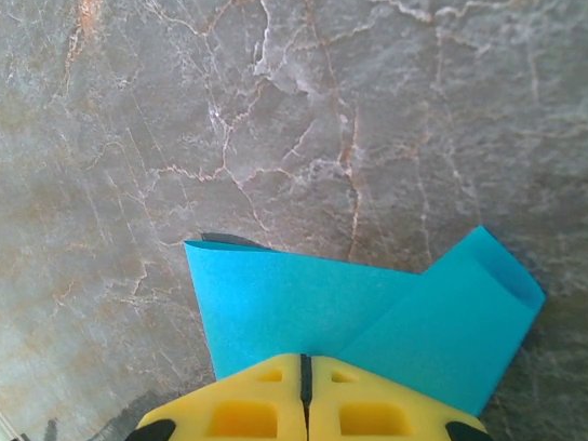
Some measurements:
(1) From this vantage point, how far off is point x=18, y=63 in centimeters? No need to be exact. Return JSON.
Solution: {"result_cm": 15}
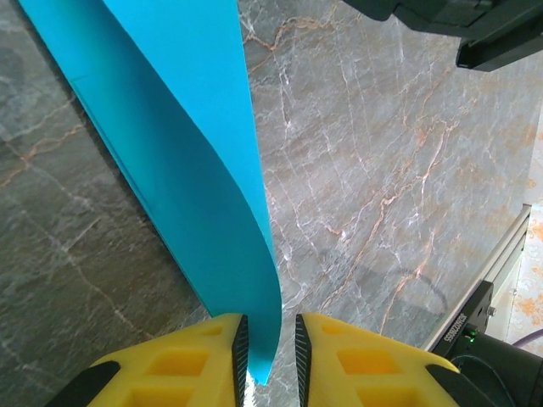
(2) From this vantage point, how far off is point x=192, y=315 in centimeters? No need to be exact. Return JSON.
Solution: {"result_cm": 10}
